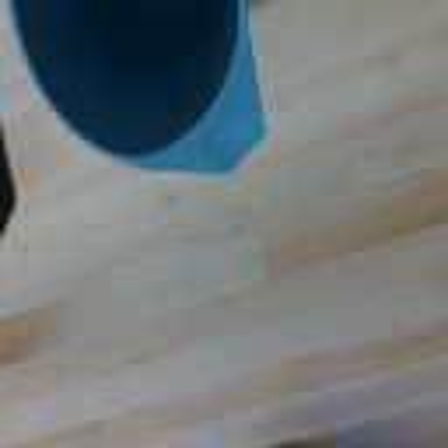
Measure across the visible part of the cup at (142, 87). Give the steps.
Actual span ≈ 7.8 cm
Endpoints: (40, 87), (257, 87)
Span in the image = 257 − 40 = 217 px
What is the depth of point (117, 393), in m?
0.38
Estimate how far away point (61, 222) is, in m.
0.30
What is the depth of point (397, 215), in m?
0.30
